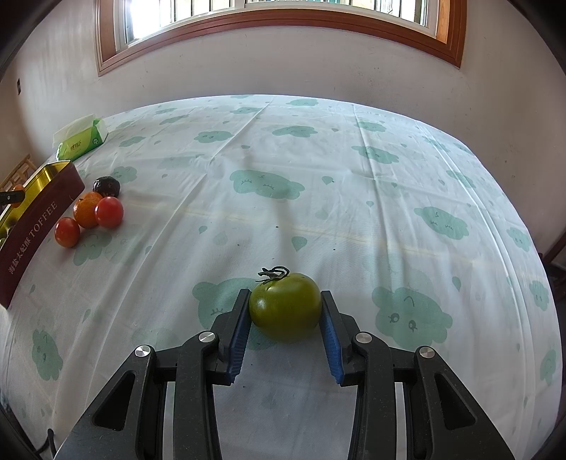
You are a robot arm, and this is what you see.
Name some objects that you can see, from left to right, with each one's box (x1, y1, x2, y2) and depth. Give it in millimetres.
dark black tomato: [93, 176, 120, 198]; 173 mm
red cherry tomato: [94, 196, 123, 228]; 151 mm

